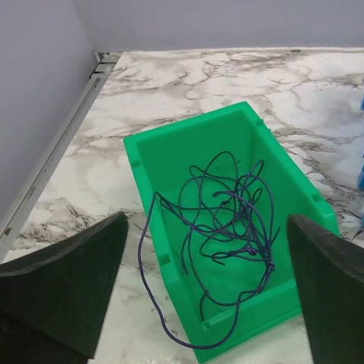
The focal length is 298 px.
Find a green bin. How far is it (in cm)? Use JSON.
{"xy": [197, 126], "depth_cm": 26.9}
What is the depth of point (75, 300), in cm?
9.5
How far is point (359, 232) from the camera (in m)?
0.28
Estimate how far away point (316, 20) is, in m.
0.47
